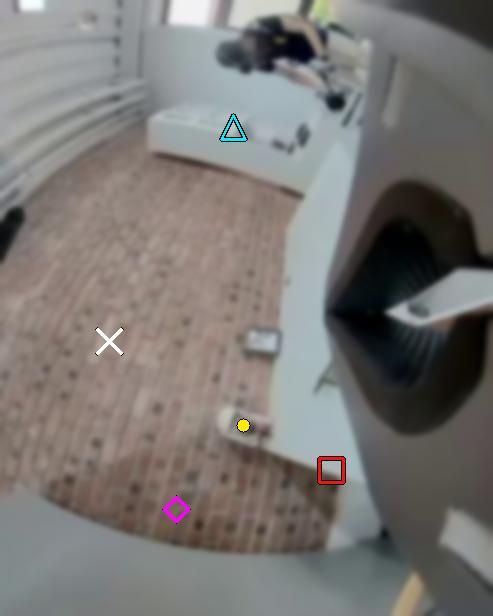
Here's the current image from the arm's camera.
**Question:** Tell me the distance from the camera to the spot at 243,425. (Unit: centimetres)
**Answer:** 60.0

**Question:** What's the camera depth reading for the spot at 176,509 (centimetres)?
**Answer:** 49.7

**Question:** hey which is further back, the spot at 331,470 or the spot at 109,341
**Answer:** spot at 109,341

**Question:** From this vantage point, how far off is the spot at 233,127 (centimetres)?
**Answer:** 133.7

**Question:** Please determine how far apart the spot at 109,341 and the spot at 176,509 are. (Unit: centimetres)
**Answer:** 63.8

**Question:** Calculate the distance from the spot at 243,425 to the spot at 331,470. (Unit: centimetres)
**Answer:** 31.6

